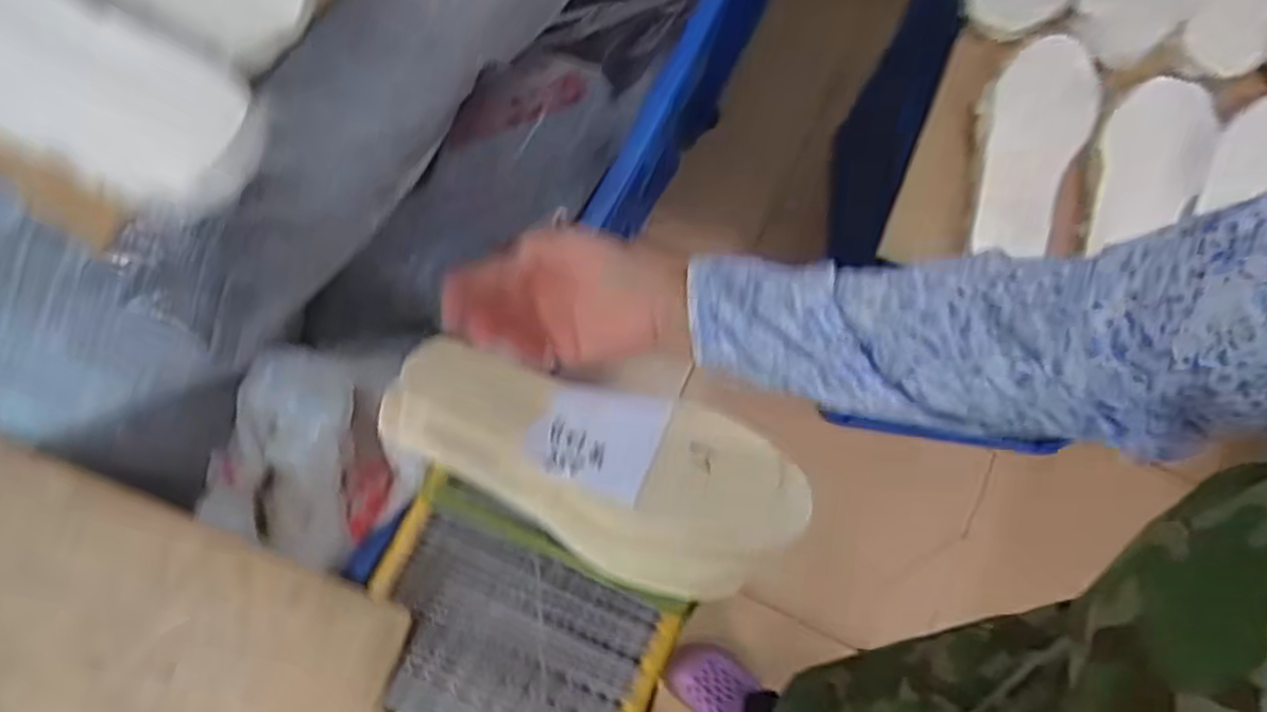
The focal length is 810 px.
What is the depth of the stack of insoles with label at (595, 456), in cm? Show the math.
Edges: (389, 384), (792, 543)
True size ≈ 32.7 cm
Size in the image = √((792 − 389)² + (543 − 384)²) = 433 px
Distance = focal length × true size / size in the image = 810 × 32.7 / 433 = 61.2 cm
